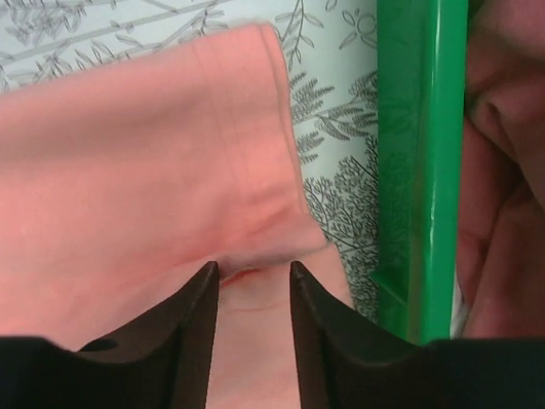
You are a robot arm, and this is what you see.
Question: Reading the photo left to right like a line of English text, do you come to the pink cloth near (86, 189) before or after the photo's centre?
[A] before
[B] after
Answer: [A] before

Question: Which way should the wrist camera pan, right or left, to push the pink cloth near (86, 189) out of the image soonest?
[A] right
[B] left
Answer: [A] right

